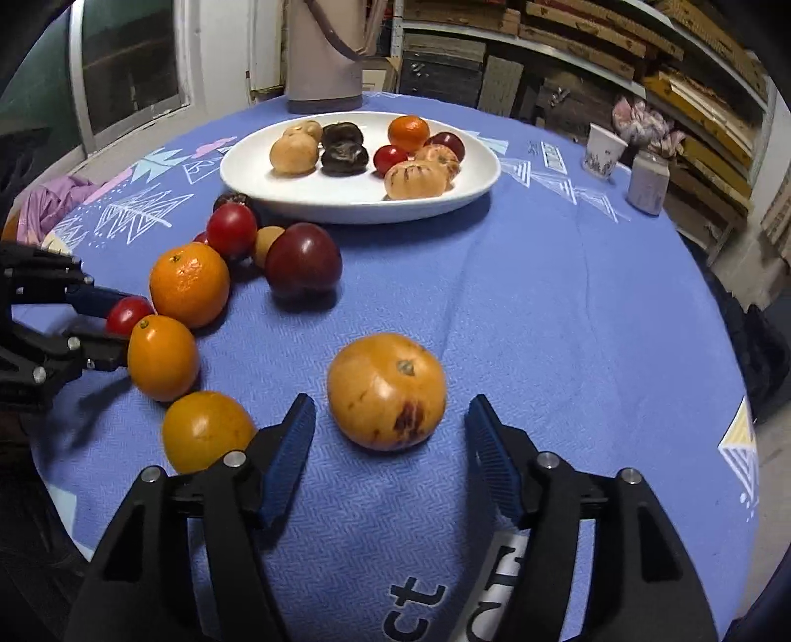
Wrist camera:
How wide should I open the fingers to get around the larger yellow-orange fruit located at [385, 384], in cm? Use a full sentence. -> The larger yellow-orange fruit located at [385, 384] has a width of 4.1 centimetres.
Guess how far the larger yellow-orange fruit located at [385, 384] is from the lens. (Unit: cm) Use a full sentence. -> The z-distance from the camera to the larger yellow-orange fruit located at [385, 384] is 9.5 centimetres.
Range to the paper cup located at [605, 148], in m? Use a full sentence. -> The paper cup located at [605, 148] lies at roughly 0.333 metres from the camera.
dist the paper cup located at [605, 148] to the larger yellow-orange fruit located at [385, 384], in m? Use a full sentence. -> The larger yellow-orange fruit located at [385, 384] lies at a distance from the paper cup located at [605, 148] of about 0.519 metres.
